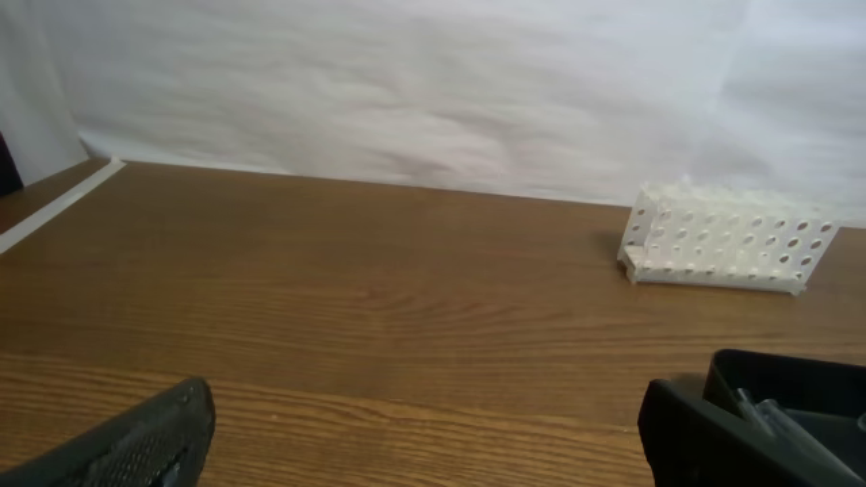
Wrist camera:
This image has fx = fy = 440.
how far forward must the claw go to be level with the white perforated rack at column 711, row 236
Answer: 0.341 m.
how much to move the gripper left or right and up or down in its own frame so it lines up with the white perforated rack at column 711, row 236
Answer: 0.266 m to the right and 0.113 m down.
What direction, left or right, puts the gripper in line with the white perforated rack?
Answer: Right.
